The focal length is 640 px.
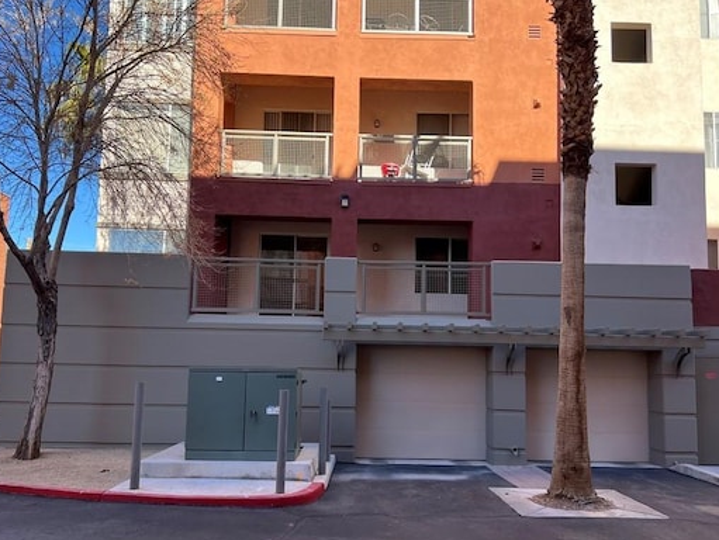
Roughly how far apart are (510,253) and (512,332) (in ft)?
10.6

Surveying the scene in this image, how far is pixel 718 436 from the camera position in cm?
1312

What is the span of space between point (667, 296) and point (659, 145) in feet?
15.7

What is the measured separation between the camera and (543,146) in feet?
51.5

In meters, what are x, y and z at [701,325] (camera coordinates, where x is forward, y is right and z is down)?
(13.53, 7.22, 1.18)

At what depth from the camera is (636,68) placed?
1649 centimetres

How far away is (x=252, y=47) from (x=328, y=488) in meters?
10.8

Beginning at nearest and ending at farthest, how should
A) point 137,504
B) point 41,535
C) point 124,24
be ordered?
point 41,535 → point 137,504 → point 124,24

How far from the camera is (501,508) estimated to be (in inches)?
353

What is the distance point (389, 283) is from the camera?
14.7m

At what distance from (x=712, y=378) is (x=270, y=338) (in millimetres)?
9207

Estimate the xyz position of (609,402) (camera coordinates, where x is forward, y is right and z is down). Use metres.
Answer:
(13.46, 5.28, 2.81)

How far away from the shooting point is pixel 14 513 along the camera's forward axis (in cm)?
801

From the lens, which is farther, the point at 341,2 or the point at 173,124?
the point at 341,2

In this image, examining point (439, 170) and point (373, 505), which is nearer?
point (373, 505)

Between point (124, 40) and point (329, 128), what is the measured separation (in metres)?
6.33

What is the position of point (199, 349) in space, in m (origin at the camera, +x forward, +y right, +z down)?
(13.07, -3.27, 1.62)

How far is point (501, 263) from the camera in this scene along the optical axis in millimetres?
13274

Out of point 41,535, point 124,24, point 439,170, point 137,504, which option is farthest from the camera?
point 439,170

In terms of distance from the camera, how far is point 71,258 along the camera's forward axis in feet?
43.8

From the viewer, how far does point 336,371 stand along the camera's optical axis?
507 inches

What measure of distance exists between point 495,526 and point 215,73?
10.1 metres
